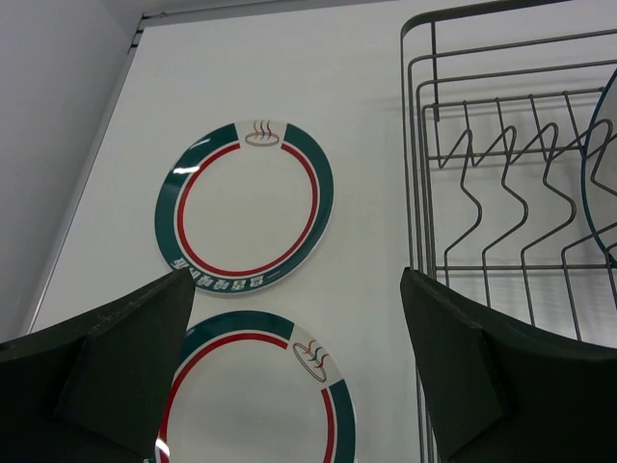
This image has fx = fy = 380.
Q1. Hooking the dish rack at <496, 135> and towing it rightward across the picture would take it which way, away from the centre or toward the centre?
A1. Away from the centre.

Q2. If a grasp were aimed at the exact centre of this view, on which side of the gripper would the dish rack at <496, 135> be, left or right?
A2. Right.

